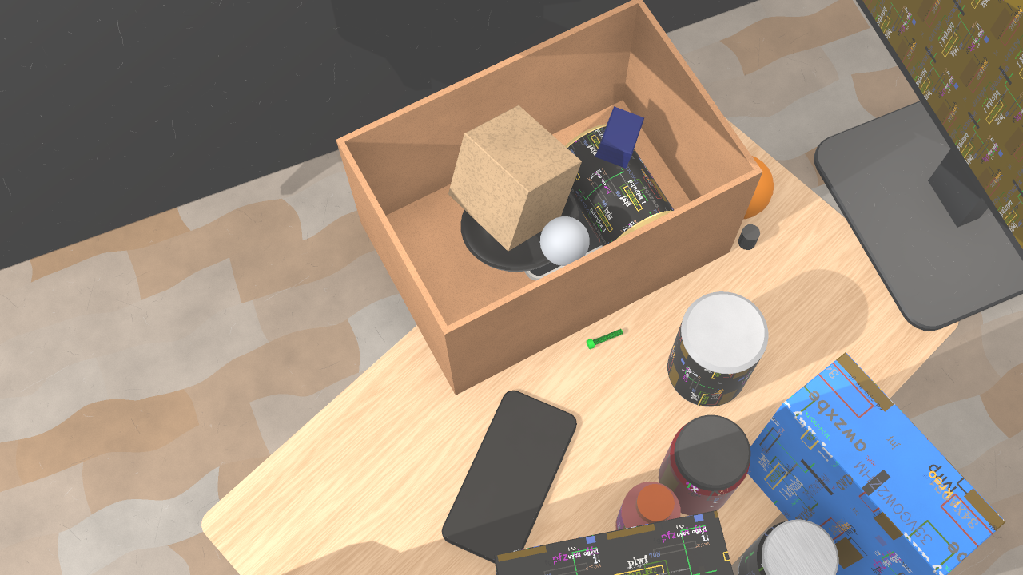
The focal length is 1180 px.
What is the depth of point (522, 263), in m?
1.068
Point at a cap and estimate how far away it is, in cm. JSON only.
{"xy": [749, 236], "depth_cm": 112.6}
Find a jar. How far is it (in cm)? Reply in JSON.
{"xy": [706, 463], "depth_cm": 95.2}
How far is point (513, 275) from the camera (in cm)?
113.4
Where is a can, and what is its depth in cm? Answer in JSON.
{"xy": [717, 348], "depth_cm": 99.3}
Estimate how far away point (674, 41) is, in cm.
123.5
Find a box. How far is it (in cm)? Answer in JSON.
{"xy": [868, 478], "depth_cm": 86.4}
